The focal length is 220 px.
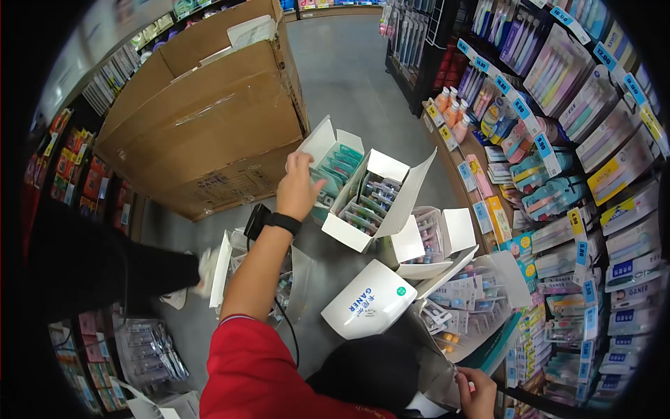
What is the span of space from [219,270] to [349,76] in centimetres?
112.7

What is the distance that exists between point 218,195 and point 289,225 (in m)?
0.47

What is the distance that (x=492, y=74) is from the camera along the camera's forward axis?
407 millimetres

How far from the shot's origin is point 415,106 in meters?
0.86

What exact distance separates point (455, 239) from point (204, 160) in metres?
0.65

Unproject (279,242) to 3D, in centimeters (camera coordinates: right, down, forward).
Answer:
(-11.6, 5.2, 34.3)

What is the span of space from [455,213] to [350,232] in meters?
0.25

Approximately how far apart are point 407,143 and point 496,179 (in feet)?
1.28

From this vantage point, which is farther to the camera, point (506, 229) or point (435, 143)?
point (435, 143)

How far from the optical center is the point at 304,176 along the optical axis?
0.39 meters

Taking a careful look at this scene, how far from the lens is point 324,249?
0.74 metres

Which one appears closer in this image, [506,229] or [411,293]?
[411,293]

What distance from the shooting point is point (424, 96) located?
0.76 metres

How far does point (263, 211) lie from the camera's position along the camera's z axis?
383 mm

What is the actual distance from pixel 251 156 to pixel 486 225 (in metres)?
0.71

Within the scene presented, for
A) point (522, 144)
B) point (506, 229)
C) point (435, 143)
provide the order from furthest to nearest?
1. point (435, 143)
2. point (506, 229)
3. point (522, 144)

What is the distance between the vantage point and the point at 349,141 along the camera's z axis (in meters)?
0.53

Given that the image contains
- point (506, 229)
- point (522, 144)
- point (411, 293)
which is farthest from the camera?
point (506, 229)

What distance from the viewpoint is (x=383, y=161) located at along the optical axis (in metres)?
0.53

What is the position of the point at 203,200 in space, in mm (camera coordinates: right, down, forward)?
(-544, -42, 666)

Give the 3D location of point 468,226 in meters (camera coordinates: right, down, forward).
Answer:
(0.264, 0.034, 0.422)

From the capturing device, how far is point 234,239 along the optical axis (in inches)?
18.47
